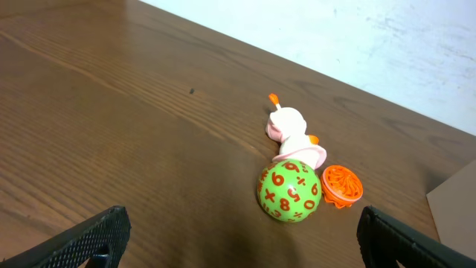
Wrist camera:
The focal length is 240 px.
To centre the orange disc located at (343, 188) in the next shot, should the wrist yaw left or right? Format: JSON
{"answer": "right"}
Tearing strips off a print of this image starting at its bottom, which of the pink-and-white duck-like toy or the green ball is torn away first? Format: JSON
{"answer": "the green ball"}
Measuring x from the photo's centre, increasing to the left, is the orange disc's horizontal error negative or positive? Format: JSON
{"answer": "negative"}
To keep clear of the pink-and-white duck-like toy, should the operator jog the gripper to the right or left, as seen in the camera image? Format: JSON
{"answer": "left"}
